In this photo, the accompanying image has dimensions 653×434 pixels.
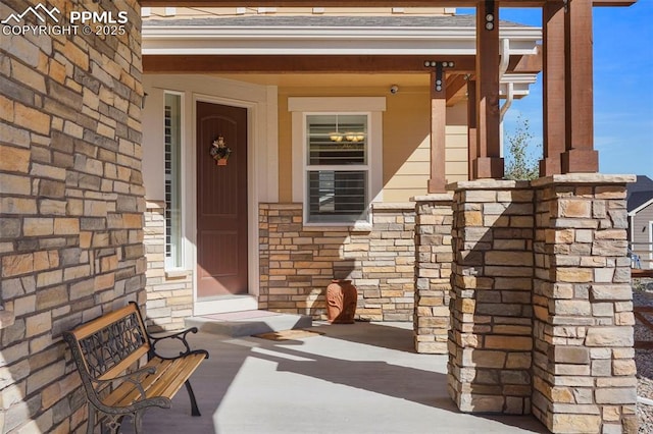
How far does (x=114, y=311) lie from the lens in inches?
155

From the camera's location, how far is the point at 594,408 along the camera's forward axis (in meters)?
3.77

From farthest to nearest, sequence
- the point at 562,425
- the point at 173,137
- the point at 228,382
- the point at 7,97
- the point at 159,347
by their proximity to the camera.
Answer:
1. the point at 173,137
2. the point at 159,347
3. the point at 228,382
4. the point at 562,425
5. the point at 7,97

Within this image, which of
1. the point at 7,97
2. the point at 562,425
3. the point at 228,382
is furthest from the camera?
the point at 228,382

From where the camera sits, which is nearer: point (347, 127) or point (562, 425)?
point (562, 425)

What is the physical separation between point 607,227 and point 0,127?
132 inches

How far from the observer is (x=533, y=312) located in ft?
13.8

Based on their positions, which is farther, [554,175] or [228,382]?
[228,382]

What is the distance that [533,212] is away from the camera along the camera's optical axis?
4215 millimetres

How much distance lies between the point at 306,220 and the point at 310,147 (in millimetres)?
1056

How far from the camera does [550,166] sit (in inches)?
165

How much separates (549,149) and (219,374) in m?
3.31

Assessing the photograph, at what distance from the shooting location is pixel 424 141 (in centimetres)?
880

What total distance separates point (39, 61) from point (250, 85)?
564 cm

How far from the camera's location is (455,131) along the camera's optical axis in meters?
8.82

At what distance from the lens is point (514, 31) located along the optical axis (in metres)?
6.37

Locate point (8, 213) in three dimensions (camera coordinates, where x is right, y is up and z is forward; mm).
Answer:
(-1405, 16, 2738)

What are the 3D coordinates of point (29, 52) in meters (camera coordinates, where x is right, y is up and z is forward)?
(-1.41, 0.78, 2.94)

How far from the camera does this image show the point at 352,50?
6551 millimetres

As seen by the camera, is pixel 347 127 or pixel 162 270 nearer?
pixel 162 270

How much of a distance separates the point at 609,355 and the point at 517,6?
2.64 meters

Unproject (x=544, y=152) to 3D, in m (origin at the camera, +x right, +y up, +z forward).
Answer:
(1.51, 0.45, 4.29)

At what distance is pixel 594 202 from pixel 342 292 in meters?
4.82
